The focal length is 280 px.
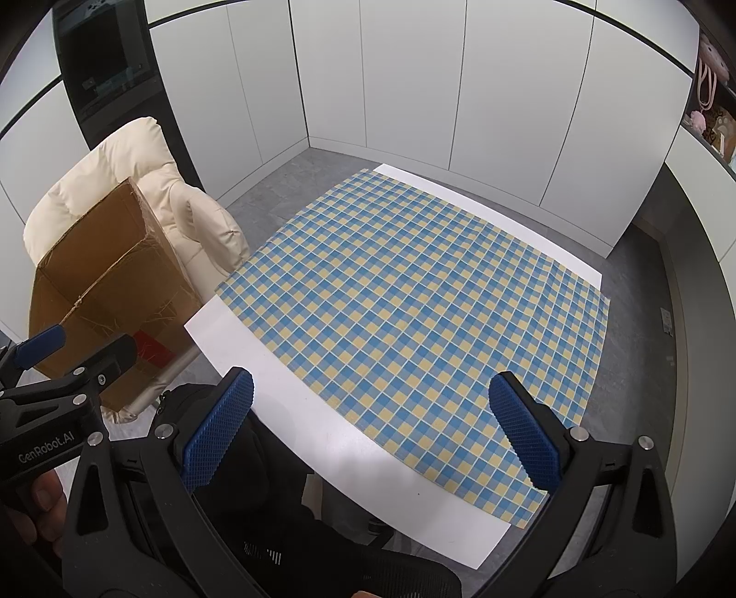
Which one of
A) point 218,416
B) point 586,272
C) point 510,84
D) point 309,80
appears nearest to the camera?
point 218,416

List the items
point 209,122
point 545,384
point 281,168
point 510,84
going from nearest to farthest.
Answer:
point 545,384 → point 510,84 → point 209,122 → point 281,168

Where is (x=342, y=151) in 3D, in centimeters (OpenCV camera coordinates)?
(-15.9, -80.9, 150.5)

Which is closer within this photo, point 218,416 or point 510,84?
point 218,416

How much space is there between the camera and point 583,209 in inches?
37.40

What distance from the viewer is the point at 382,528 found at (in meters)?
0.516

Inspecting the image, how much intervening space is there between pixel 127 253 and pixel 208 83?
1.089 m

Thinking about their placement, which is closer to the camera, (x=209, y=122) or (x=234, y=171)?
(x=209, y=122)

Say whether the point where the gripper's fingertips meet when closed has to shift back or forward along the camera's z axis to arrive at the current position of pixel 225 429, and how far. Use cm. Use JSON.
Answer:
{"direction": "back", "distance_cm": 4.9}

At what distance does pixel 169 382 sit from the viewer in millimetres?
427

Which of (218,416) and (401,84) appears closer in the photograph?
(218,416)

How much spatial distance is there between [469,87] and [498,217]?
776 millimetres

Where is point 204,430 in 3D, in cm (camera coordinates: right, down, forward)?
(-5.0, 4.2, 6.8)

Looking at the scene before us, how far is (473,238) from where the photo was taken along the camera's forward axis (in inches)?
18.58

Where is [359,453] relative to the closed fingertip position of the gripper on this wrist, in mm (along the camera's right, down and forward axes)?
(-12, 152, 160)

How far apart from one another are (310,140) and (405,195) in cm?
132.9

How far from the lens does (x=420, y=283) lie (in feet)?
1.380

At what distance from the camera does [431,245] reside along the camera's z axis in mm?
465

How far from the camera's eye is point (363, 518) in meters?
0.575

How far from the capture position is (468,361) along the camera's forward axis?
0.348 meters

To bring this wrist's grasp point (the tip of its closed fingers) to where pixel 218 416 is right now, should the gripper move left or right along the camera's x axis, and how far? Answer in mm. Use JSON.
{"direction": "left", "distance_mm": 51}

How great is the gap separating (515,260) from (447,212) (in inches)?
6.28

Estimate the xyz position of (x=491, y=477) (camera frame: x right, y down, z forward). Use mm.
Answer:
(145, 222, 259)

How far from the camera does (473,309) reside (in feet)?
1.289

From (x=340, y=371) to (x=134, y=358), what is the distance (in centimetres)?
26.0

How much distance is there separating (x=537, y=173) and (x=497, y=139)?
0.225 m

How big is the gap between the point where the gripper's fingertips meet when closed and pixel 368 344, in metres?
0.242
